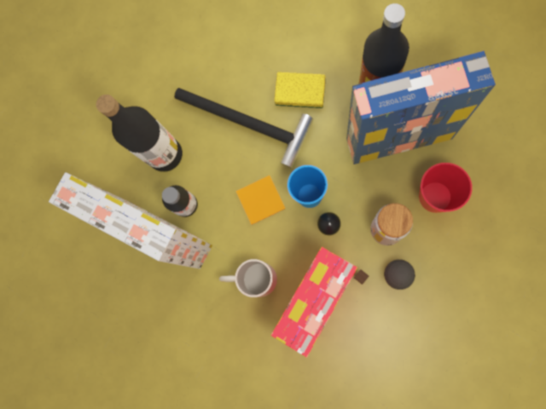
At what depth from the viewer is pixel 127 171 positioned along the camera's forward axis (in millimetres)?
1116

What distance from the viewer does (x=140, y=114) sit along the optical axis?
90.4cm

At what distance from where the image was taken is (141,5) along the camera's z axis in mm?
1177

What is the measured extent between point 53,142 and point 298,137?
0.527 m

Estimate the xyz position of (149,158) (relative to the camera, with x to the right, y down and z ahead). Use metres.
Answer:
(-0.231, -0.086, 1.002)

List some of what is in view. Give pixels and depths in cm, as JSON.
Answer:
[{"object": "jar", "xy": [392, 224], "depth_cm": 90.2}, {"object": "ball", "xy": [399, 274], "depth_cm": 96.9}, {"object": "sponge", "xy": [299, 89], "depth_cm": 108.1}, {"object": "box", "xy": [314, 302], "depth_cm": 80.7}]

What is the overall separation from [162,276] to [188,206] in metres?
0.158

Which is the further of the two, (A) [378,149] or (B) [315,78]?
(B) [315,78]

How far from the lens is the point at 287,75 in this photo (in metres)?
1.089

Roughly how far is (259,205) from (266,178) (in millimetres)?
57

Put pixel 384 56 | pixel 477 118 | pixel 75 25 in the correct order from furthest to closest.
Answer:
pixel 75 25
pixel 477 118
pixel 384 56

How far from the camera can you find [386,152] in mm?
1036

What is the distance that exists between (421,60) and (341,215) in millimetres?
360

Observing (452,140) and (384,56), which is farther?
(452,140)

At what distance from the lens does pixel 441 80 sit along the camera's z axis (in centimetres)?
79.0

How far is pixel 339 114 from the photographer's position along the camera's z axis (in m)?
1.089

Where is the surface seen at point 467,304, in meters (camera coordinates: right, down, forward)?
(0.364, 0.188, 1.002)

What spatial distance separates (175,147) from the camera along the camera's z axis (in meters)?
1.058
